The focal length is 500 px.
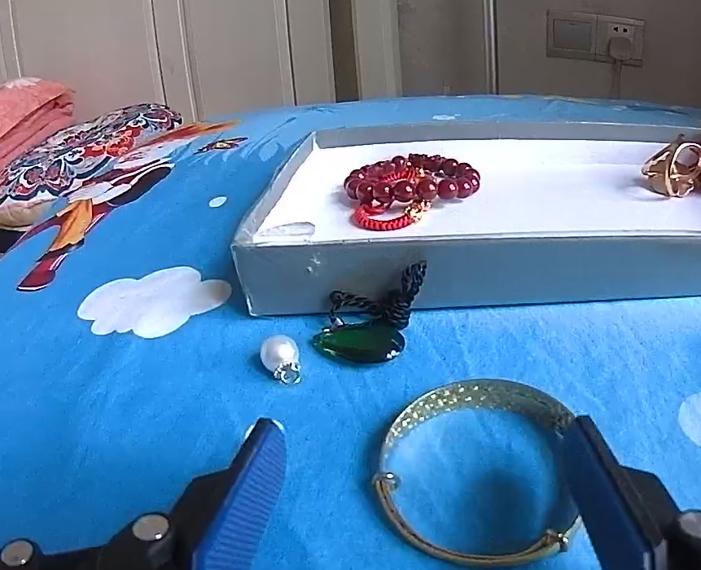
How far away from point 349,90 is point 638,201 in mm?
725

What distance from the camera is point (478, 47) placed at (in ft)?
2.658

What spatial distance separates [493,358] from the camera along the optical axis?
17.1 cm

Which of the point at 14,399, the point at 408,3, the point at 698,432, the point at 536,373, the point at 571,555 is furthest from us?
the point at 408,3

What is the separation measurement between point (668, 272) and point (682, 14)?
795 mm

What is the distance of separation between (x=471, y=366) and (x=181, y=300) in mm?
140

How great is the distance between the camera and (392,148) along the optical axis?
13.00 inches

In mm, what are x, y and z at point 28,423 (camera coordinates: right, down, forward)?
(-135, 54, 171)

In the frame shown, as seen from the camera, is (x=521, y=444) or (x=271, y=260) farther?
(x=271, y=260)

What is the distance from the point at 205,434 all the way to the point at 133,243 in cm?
18.7

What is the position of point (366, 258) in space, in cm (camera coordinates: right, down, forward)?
(0.6, -1.0, 18.6)

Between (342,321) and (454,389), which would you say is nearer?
(454,389)

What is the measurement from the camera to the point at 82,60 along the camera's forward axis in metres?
1.027

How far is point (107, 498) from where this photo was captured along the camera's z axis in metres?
0.138

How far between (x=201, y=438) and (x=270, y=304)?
6.6cm

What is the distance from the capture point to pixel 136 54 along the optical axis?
97.8cm

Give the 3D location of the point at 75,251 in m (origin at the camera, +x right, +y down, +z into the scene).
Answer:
(-0.190, -0.024, 0.309)

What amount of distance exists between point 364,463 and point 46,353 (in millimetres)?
169

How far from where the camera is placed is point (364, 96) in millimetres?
860

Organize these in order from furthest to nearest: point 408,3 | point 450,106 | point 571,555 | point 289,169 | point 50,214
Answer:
point 408,3
point 450,106
point 50,214
point 289,169
point 571,555

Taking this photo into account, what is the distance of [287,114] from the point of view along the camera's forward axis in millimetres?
505

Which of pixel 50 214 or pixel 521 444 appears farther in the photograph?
pixel 50 214

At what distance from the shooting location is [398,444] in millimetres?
145
